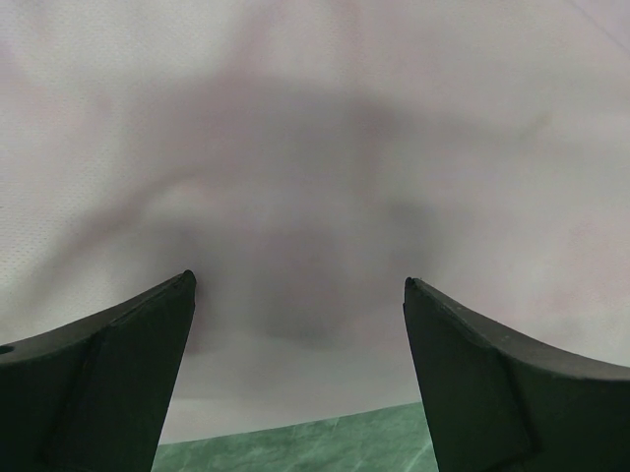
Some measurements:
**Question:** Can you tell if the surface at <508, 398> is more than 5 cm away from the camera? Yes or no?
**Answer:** Yes

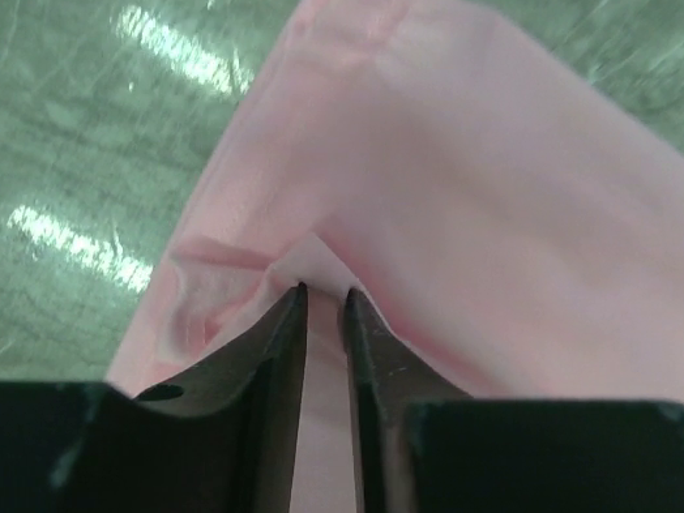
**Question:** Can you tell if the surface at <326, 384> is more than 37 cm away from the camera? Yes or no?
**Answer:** No

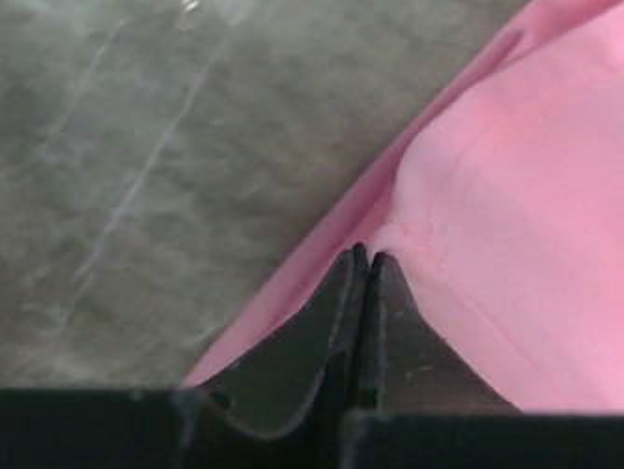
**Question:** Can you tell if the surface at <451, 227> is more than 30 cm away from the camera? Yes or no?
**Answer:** No

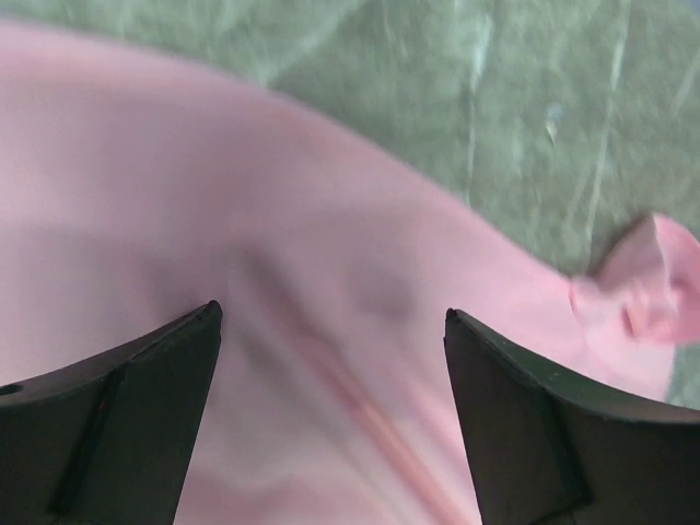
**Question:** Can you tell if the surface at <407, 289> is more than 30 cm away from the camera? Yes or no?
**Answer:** No

